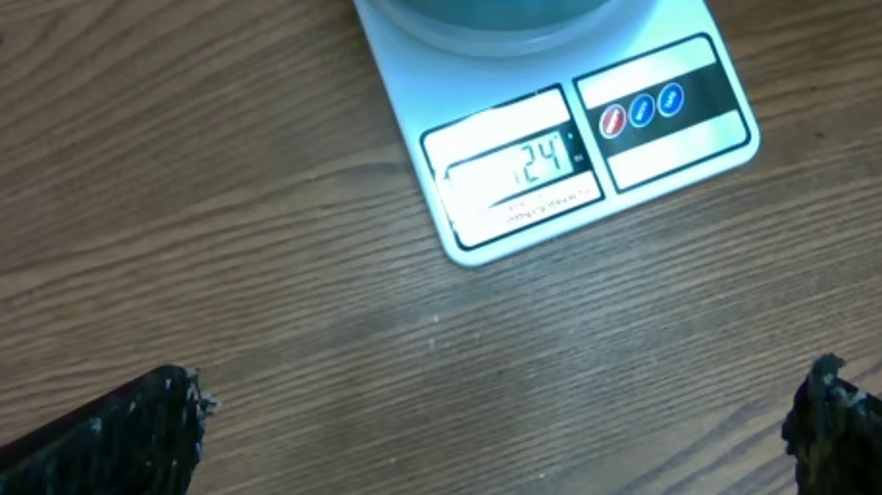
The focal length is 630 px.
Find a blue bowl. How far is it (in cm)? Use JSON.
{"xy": [445, 0], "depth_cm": 21.6}
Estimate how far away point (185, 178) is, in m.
0.292
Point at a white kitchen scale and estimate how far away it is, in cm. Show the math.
Location: (576, 116)
Opposite edges: (398, 115), (701, 2)
Apparent size = √((701 - 398)² + (115 - 2)²) = 323 px
Physical size ≈ 14.9 cm
Depth = focal length · physical size / apparent size = 630 · 14.9 / 323 = 29.1 cm
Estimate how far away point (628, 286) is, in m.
0.283
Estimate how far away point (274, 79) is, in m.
0.303
